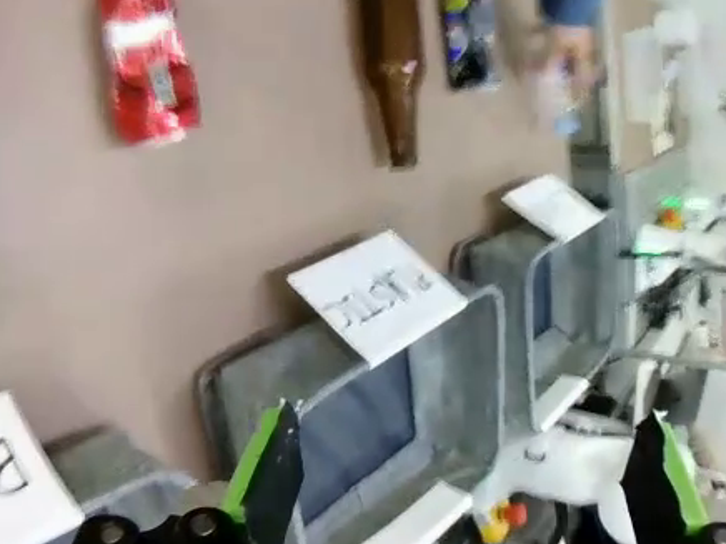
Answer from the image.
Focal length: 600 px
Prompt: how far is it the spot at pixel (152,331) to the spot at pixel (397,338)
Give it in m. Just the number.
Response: 0.179

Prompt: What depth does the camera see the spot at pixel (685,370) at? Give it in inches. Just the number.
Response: 80.7

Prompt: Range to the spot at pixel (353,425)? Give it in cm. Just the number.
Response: 57.2

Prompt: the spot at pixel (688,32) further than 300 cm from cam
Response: no

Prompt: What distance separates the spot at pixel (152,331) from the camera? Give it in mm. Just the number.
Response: 403

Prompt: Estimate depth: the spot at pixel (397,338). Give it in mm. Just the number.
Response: 451

